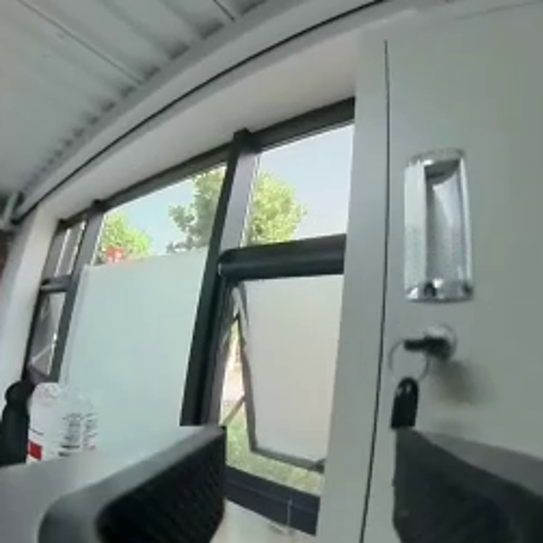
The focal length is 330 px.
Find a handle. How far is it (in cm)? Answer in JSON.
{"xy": [438, 271], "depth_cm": 19.0}
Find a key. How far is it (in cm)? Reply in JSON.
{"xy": [405, 399], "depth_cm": 17.5}
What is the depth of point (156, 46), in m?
1.39
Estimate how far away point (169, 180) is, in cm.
193.1
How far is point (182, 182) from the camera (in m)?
1.89
